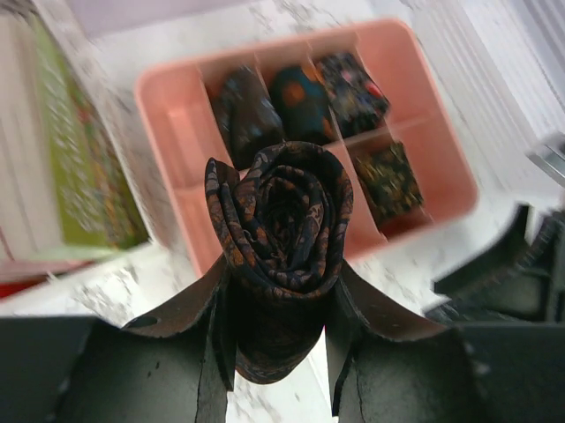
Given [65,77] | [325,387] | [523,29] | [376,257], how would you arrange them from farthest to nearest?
[523,29] → [376,257] → [325,387] → [65,77]

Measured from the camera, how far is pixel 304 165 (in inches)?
5.64

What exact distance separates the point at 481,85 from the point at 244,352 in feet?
1.75

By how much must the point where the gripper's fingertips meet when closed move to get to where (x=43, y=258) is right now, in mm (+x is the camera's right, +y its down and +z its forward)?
(-126, 5, 30)

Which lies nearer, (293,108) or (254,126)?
(254,126)

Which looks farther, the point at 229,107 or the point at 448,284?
the point at 448,284

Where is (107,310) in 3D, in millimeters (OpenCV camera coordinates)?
(-184, 100, 350)

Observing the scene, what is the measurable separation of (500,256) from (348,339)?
30.5 cm

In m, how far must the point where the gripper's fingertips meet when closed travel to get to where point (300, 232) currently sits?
0.03

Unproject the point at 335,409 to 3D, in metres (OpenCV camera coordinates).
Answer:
(0.015, 0.061, 0.107)

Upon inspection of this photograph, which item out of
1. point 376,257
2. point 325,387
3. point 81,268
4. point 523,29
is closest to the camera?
point 81,268

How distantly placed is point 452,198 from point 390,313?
34.5 cm

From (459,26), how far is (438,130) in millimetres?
236

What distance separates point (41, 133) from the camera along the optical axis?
0.599 ft

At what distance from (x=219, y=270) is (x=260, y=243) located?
0.66 inches

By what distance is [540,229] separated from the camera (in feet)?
0.77

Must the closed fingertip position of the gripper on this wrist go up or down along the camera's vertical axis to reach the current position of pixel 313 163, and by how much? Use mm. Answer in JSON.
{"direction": "up", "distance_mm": 39}

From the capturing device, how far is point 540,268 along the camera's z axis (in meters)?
0.23

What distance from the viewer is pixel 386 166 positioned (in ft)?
1.14

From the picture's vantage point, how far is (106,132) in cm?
30.5

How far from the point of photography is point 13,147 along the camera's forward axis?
17.8cm

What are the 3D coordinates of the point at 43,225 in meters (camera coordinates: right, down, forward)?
(-0.124, 0.006, 0.174)

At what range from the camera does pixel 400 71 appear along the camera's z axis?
1.335 ft

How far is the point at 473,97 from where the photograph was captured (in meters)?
0.49

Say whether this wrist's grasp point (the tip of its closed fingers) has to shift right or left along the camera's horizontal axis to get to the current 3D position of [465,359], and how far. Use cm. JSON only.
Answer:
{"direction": "right", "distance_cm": 2.0}

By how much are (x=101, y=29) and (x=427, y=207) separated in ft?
1.37

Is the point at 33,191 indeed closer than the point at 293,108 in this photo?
Yes
